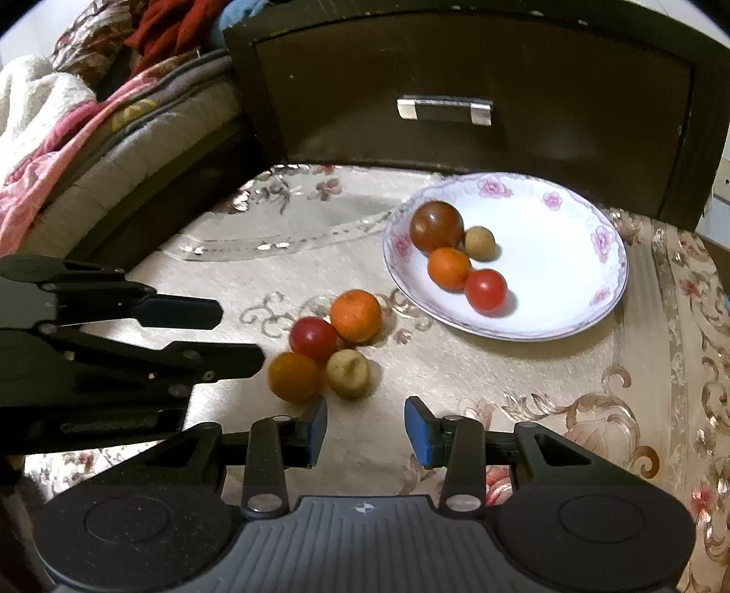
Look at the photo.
Give me the range from the camera to the yellow-orange fruit near <293, 377>. Answer: 0.192 meters
Roughly how much farther back than the surface at <609, 450> is the white floral plate near <566, 256>? Answer: 0.084 meters
Could you estimate how far the metal handle near <444, 110> is from the camera? Answer: 0.259 meters
How do the tan fruit near <348, 373> and the surface at <543, 436> compare, which is closer to the camera? Answer: the surface at <543, 436>
I'd like the distance from the camera to the red tomato near <313, 339>. Answer: 0.210 meters
What distance is the surface at <607, 309> from the camera at? Answer: 0.162 meters
Which one is farther, camera-wise: the surface at <527, 234> or the surface at <117, 412>? Answer: the surface at <527, 234>
